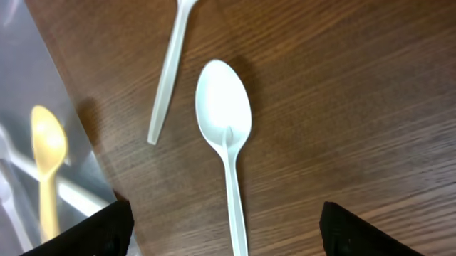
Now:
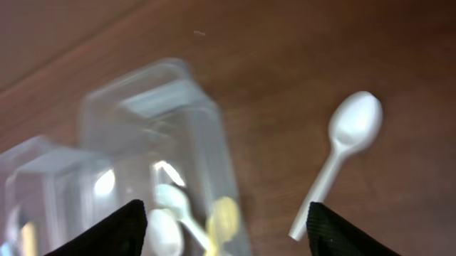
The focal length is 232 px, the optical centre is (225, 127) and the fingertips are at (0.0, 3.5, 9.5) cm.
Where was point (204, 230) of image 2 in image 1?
[31, 160]
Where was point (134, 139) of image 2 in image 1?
out of view
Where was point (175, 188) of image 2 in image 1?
out of view
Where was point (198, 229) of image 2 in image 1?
[25, 162]
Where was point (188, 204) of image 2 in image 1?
[7, 134]
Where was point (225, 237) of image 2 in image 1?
[56, 161]
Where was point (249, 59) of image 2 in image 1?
out of view
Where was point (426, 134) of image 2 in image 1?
out of view
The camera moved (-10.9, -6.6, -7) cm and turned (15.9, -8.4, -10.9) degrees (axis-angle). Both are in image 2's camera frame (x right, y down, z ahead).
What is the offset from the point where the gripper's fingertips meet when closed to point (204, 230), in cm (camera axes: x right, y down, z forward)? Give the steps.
Match in image 1: (31, 160)
Lens distortion: small
Corrected for the turn = (31, 160) rotated by (-15.9, 8.4, 10.9) degrees = (66, 189)
Parallax in x = 66 − 204 = -138 px
Pixels from centre = 66 − 225 = -159 px
Depth = (focal length × move right − pixels from centre × move ahead) / parallax = (232 × (-10.9) − (-159) × (-7)) / (-138) = (-2528.8 − 1113) / (-138) = -3641.8 / (-138) = 26.4 cm
Right of the camera = (x − centre x) × depth / focal length = (204 − 225) × 26.4 / 232 = -2.4 cm
Down from the camera = (y − centre y) × depth / focal length = (230 − 127) × 26.4 / 232 = 11.7 cm
From the fingertips = (right, down, depth) − fingertips = (-2.4, 11.7, 26.4) − (0.0, 3.5, 9.5) = (-2.4, 8.2, 16.9) cm
Between the fingers? no
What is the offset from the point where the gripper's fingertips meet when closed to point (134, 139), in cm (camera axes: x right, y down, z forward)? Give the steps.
Match in image 1: out of view, so can't triangulate
Estimated depth ≈ 31.9 cm
Right of the camera = (x − centre x) × depth / focal length = (134 − 225) × 31.9 / 232 = -12.5 cm
Down from the camera = (y − centre y) × depth / focal length = (139 − 127) × 31.9 / 232 = 1.6 cm
From the fingertips = (right, down, depth) − fingertips = (-12.5, 1.6, 31.9) − (0.0, 3.5, 9.5) = (-12.5, -1.9, 22.4) cm
Between the fingers? no
